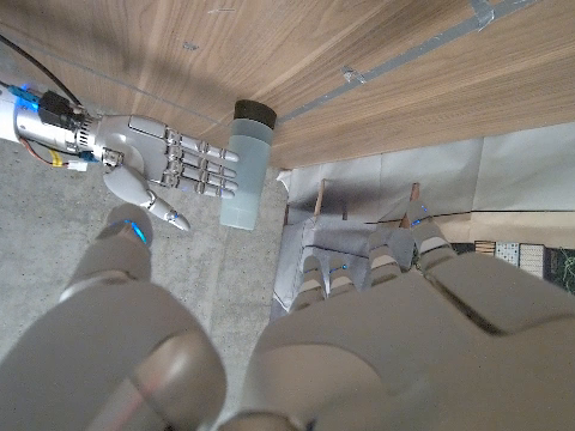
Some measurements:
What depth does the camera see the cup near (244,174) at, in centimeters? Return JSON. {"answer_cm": 53.7}
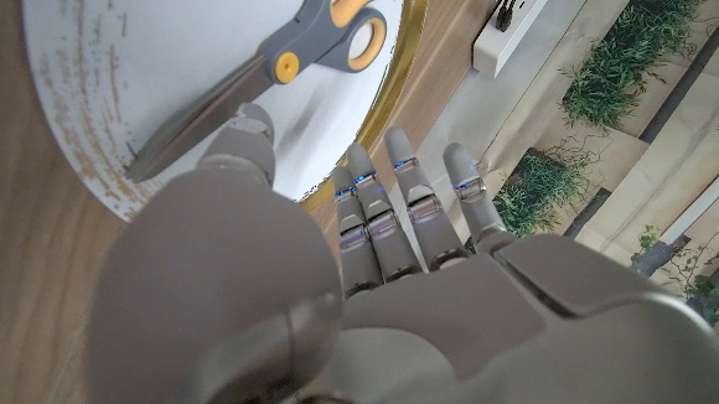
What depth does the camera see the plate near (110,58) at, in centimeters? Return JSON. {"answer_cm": 10.8}
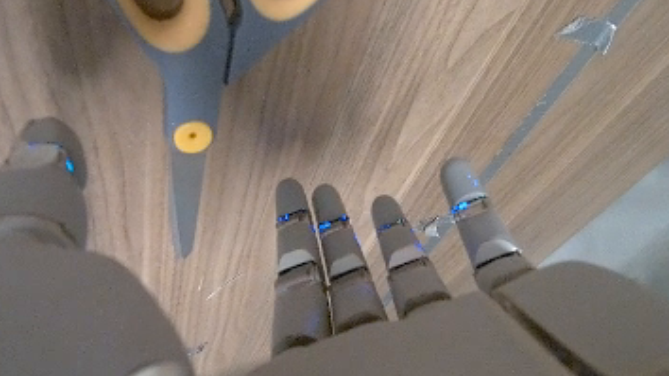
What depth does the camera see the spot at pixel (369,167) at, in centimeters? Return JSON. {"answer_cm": 27.8}
